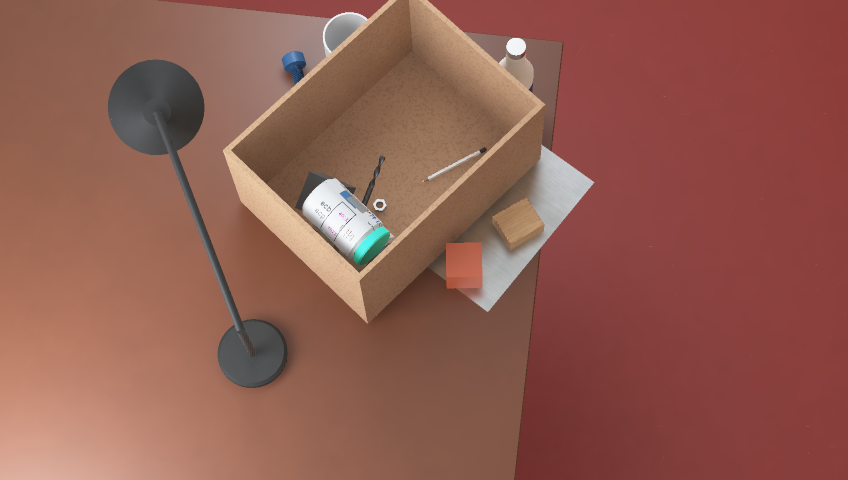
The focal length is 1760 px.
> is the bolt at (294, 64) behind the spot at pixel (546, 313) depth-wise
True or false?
false
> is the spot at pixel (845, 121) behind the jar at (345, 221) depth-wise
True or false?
true
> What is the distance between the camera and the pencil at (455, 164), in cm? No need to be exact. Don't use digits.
two hundred ninety centimetres
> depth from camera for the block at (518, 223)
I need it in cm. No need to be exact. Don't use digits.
two hundred eighty-four centimetres
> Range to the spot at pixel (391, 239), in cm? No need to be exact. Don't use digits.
two hundred seventy-nine centimetres
